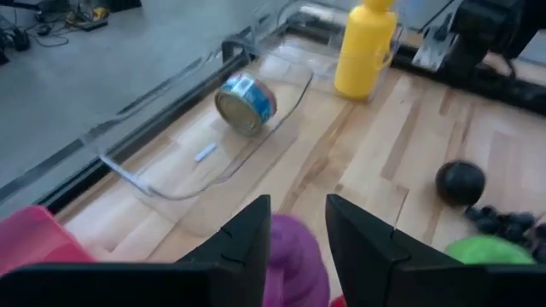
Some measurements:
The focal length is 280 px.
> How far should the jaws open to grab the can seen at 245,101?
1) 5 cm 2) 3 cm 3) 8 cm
3
